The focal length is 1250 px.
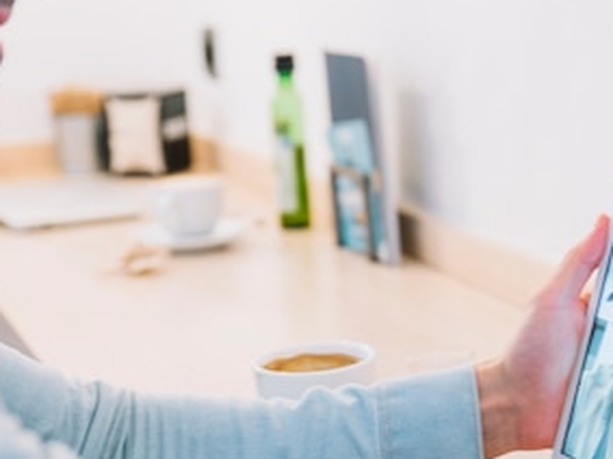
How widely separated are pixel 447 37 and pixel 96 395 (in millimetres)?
810

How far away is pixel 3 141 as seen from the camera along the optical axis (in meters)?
2.57

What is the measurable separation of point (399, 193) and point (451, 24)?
28 centimetres

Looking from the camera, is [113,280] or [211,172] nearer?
[113,280]

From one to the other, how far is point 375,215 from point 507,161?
0.25 metres

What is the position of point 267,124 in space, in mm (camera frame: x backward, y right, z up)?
(-2213, -66, 183)

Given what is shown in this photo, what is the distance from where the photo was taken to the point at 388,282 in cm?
156

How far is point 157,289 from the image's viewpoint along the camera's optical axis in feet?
5.25

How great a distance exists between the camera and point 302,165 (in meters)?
1.89

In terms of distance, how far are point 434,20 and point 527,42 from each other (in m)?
0.23

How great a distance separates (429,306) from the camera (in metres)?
1.44

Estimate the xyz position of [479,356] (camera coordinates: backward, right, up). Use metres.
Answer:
(-1.24, 0.17, -0.13)

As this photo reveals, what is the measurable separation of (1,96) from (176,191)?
910 millimetres

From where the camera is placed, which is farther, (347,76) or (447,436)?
(347,76)

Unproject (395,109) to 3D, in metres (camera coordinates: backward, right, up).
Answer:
(-1.73, 0.12, 0.17)

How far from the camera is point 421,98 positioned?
1653 millimetres

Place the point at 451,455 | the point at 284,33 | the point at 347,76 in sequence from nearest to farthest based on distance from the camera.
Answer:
the point at 451,455 < the point at 347,76 < the point at 284,33

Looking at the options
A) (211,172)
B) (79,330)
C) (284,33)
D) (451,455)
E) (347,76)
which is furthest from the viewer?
(211,172)

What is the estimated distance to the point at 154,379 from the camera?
1.24 meters

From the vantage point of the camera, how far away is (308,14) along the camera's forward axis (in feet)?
6.49

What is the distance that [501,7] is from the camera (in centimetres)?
144

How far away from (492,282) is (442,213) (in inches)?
6.8

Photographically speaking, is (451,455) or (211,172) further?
(211,172)
